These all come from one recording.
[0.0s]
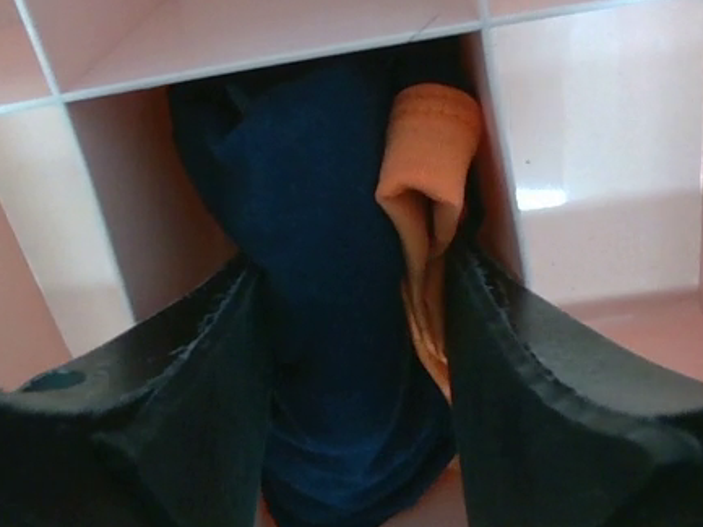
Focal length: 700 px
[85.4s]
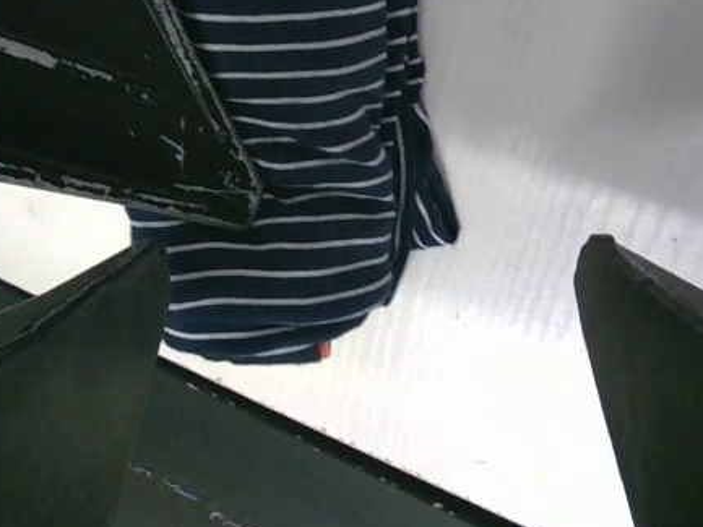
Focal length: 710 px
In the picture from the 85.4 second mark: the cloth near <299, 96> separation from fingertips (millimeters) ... 37
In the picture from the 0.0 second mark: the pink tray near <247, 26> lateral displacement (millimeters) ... 18 to the left
